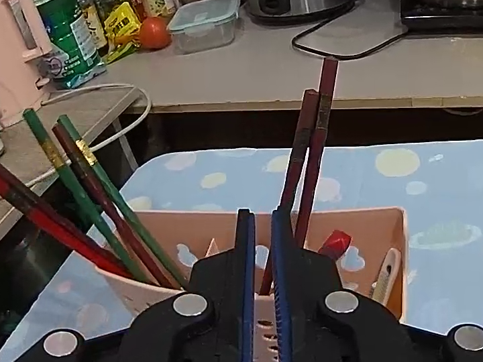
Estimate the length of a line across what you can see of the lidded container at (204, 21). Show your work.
Real span ≈ 14.2 cm
Edges: (170, 32), (239, 17)
Span in the image = √((239 - 170)² + (32 - 17)²) = 71 px
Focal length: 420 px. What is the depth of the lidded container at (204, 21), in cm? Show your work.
Depth = focal length · real span / span in the image = 420 · 14.2 / 71 = 84.0 cm
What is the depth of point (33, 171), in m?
0.515
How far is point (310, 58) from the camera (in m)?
0.696
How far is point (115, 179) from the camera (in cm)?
78.2
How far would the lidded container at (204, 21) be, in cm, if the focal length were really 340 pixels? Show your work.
Depth = focal length · real span / span in the image = 340 · 14.2 / 71 = 68.0 cm
